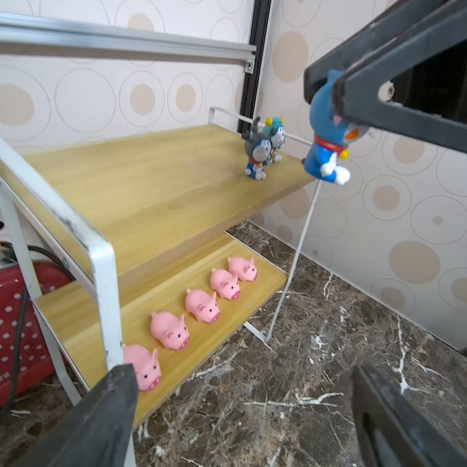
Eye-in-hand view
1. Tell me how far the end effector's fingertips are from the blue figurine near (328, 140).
About 10.1 cm from the blue figurine near (328, 140).
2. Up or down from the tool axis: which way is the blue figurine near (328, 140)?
It's up in the gripper's frame.
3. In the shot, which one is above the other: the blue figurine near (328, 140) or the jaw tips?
The blue figurine near (328, 140) appears above the jaw tips in the shot.
